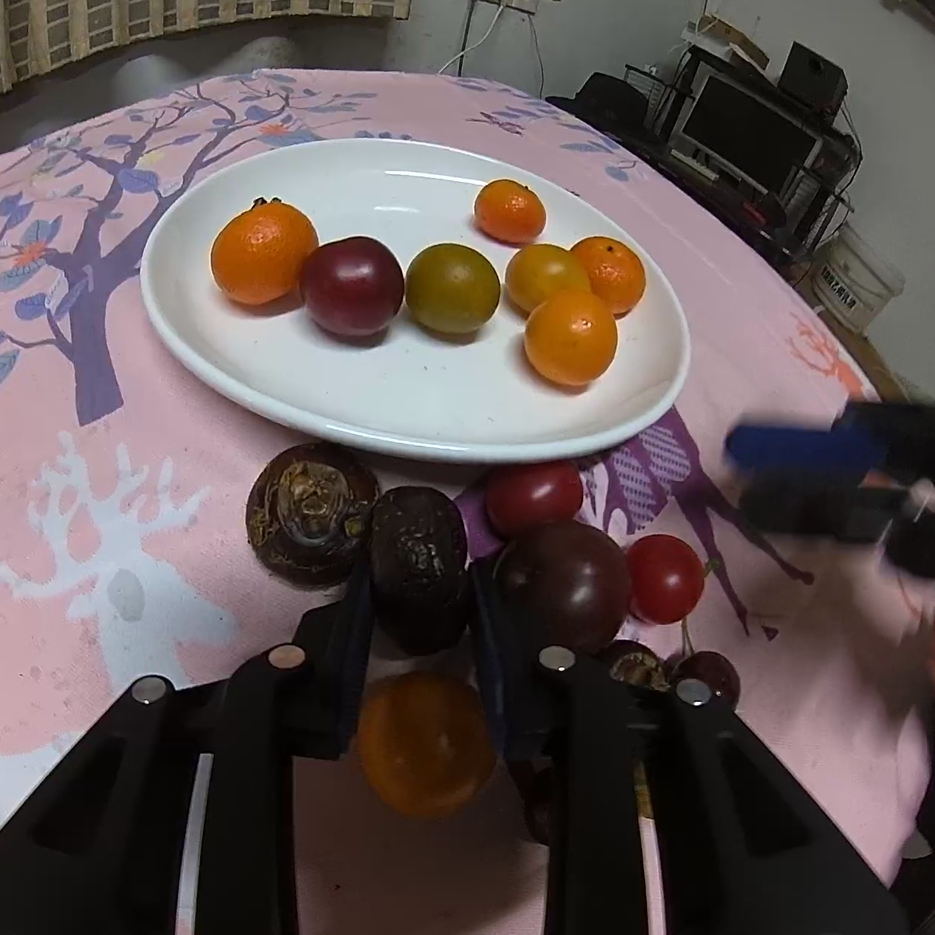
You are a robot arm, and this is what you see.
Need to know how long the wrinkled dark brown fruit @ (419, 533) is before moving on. 0.043 meters
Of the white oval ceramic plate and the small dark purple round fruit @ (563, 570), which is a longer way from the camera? The white oval ceramic plate
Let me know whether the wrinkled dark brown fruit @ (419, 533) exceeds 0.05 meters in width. Nope
